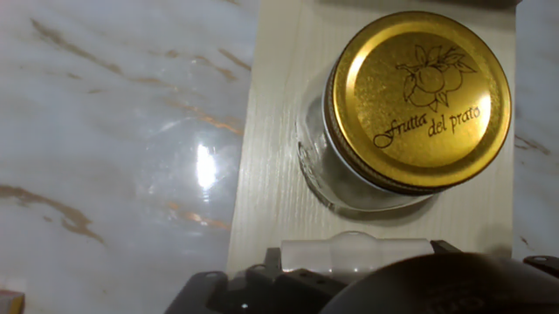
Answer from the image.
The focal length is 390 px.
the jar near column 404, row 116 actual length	9.6 cm.
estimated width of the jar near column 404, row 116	6.8 cm.
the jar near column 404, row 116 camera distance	14.7 cm.
